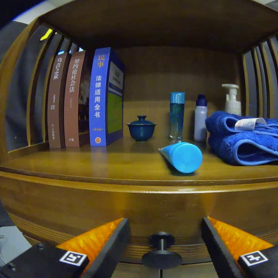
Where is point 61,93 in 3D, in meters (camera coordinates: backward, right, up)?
(-0.323, -0.181, 0.124)

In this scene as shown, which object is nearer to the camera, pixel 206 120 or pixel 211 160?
pixel 211 160

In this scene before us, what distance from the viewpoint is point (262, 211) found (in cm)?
10.9

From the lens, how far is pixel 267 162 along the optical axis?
172mm

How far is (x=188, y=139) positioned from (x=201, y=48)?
38.0 cm

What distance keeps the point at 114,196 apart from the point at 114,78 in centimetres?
34.6

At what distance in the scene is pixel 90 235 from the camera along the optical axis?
0.10 metres

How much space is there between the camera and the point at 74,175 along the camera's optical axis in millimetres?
157

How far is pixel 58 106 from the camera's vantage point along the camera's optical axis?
1.046ft

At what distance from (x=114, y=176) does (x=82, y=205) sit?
0.05 metres

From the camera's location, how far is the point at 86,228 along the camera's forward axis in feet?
0.45

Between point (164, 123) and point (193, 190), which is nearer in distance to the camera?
point (193, 190)

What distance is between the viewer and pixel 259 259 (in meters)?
0.04

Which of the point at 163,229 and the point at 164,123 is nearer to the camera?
the point at 163,229

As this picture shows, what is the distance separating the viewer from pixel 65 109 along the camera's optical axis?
0.34 metres

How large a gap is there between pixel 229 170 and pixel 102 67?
0.34 m

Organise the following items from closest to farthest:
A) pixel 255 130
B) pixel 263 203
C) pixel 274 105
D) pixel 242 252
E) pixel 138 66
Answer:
pixel 242 252 → pixel 263 203 → pixel 255 130 → pixel 274 105 → pixel 138 66

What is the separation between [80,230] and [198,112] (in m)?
0.38

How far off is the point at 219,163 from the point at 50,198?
0.699ft

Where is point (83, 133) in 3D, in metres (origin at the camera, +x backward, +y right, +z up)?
(-0.363, -0.133, 0.019)

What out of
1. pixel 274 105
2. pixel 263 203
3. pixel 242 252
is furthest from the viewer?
pixel 274 105

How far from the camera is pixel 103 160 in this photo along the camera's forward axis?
0.712 ft

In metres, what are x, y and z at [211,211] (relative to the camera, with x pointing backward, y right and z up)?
(-0.117, 0.064, -0.075)
